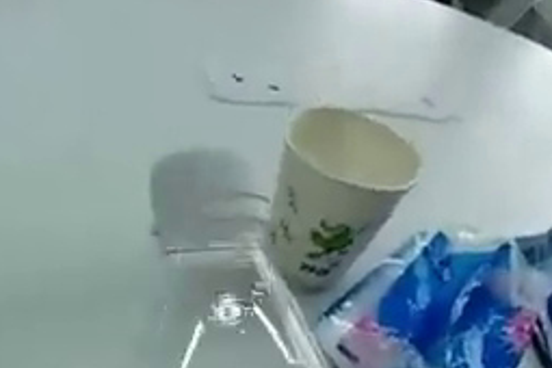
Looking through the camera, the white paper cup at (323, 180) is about 196 millimeters away.
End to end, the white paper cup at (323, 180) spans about 93 millimeters.
